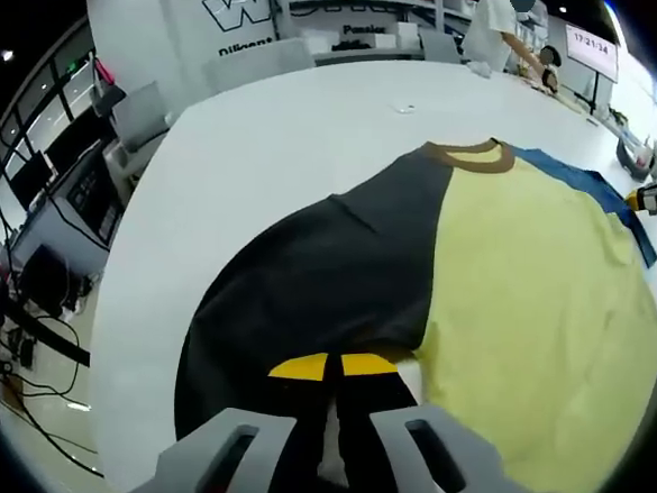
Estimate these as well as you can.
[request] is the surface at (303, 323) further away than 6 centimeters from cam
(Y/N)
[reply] Y
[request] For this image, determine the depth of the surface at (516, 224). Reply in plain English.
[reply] The surface at (516, 224) sits about 16.1 centimeters away.
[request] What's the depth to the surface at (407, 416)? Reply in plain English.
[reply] About 5.7 centimeters.
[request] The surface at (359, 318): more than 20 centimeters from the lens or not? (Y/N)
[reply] N
